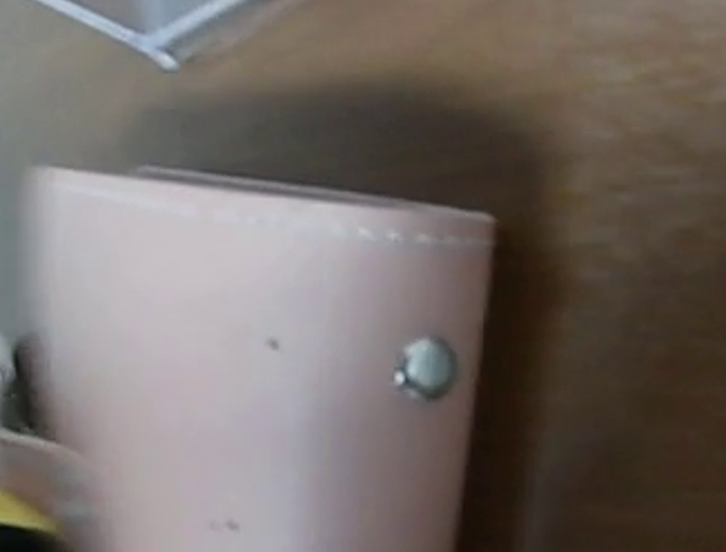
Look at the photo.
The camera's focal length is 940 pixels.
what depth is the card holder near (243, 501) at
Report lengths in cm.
10.6 centimetres
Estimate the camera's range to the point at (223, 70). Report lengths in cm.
14.4 centimetres
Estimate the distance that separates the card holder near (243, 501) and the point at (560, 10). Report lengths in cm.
6.7 centimetres
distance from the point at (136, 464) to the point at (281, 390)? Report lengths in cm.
2.9 centimetres
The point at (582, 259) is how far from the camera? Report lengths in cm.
10.1 centimetres
